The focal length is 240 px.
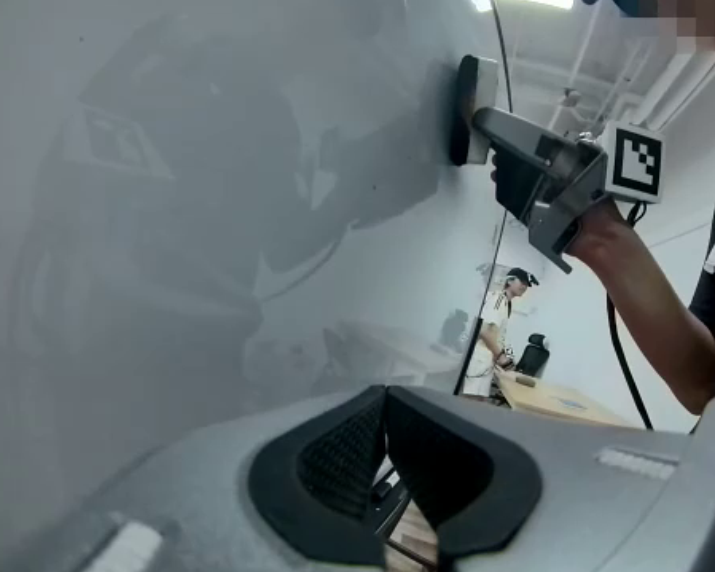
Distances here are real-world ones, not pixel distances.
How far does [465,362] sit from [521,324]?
4329 mm

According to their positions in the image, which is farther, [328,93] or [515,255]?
[515,255]

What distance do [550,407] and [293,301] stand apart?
1.864 metres

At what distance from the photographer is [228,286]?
100 mm

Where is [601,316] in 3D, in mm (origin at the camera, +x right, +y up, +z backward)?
(2743, -397, -1937)

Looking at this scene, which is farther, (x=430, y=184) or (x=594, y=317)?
(x=594, y=317)

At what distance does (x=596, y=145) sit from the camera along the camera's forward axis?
12.8cm

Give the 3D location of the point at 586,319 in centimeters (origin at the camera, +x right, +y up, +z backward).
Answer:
(281.7, -46.7, -221.0)

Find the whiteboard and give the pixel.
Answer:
[163,137]

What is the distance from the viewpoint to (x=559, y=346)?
8.887 ft

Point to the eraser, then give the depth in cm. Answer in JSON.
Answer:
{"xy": [467, 109], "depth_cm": 18.1}

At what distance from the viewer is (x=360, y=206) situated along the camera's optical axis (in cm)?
15.1

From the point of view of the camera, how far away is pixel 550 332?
3.093m

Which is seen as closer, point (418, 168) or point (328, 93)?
point (328, 93)

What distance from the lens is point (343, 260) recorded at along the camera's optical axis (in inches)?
6.01

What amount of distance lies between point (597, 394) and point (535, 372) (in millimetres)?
1280

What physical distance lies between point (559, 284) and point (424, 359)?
415.9cm

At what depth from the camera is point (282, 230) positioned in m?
0.113

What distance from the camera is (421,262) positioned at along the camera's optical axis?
0.250m
